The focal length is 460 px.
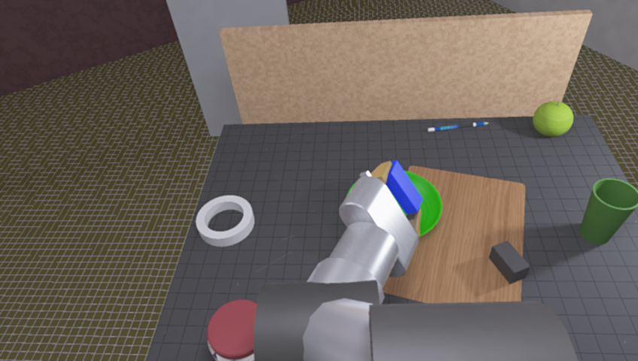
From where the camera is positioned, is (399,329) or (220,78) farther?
(220,78)

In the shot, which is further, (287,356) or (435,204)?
(435,204)

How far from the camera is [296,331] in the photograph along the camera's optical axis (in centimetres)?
42.1

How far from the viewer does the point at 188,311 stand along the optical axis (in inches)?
30.22

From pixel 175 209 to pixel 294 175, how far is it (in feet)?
4.62

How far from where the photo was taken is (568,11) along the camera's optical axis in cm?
105.4

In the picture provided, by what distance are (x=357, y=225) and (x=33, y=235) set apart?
2.17m

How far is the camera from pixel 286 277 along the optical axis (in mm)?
799

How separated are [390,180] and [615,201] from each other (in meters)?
0.44

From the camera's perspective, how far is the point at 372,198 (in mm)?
547

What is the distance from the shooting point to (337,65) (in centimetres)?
117.4

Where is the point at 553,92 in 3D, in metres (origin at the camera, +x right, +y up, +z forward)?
(0.609, 0.228, 1.193)

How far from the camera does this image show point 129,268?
1.99m

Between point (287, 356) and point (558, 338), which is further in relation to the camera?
point (287, 356)

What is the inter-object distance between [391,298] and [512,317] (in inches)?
18.63

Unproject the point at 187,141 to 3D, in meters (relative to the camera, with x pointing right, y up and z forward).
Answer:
(-0.740, 0.223, 2.585)

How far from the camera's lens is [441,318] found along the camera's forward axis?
0.29 meters
